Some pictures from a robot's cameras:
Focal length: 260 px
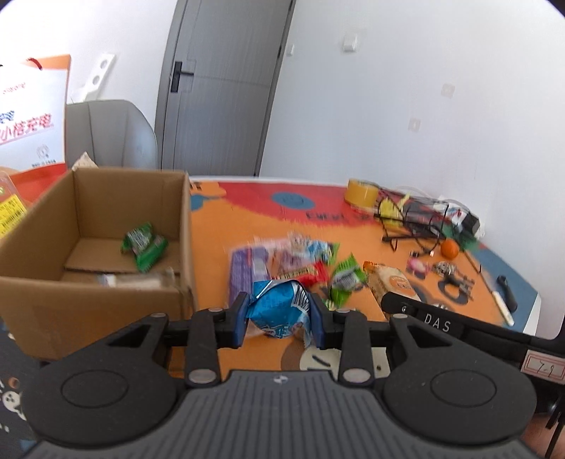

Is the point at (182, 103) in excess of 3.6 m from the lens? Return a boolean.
False

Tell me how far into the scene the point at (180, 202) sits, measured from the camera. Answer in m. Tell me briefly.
Roughly 0.289 m.

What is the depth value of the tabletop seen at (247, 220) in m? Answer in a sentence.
The tabletop seen at (247, 220) sits about 0.434 m away.

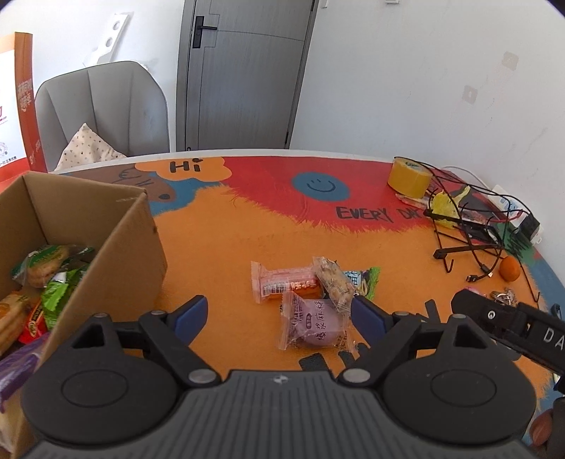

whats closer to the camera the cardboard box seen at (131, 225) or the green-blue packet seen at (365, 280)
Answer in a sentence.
The cardboard box is the nearer one.

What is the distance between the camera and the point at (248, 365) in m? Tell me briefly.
Around 0.180 m.

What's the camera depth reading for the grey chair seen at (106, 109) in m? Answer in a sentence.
It's 0.622 m away.

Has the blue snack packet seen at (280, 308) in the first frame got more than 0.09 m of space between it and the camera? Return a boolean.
True

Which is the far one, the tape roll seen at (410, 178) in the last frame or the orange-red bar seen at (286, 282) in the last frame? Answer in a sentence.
It's the tape roll.

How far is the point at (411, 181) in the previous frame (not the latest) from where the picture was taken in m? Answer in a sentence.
That's 0.890 m.

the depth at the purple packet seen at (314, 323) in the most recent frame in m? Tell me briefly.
Roughly 0.191 m from the viewpoint.

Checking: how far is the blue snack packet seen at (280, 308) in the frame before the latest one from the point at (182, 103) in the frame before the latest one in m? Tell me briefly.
Close to 1.888 m.

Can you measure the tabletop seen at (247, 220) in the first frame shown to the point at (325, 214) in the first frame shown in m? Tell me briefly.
roughly 0.169 m

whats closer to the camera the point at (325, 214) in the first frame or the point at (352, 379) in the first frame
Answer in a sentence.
I'd say the point at (352, 379) in the first frame.

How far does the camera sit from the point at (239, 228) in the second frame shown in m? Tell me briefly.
Somewhere near 0.298 m.

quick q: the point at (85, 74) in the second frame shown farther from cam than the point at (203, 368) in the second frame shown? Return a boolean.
True

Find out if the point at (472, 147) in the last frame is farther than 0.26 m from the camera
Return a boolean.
True

